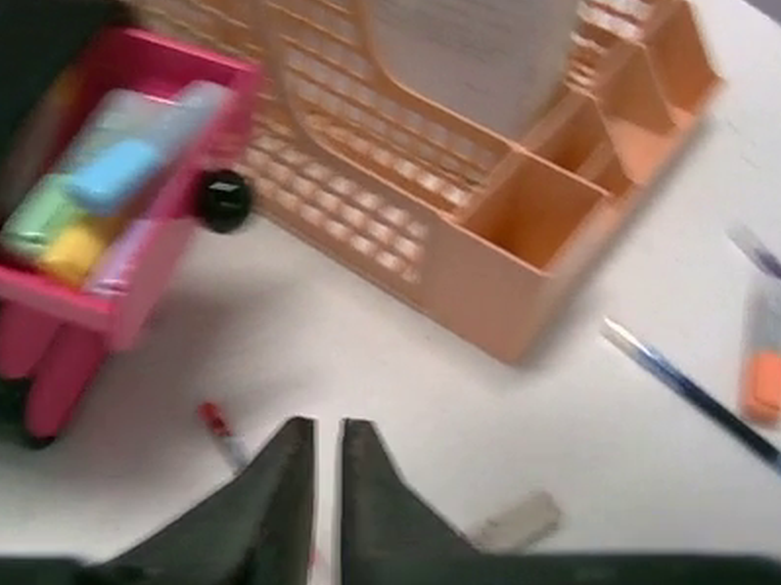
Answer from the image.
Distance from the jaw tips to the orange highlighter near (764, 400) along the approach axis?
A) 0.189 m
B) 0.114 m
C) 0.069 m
A)
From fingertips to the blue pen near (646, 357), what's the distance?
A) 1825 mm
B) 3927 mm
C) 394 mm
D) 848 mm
C)
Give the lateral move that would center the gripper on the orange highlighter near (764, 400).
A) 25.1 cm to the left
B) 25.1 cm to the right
B)
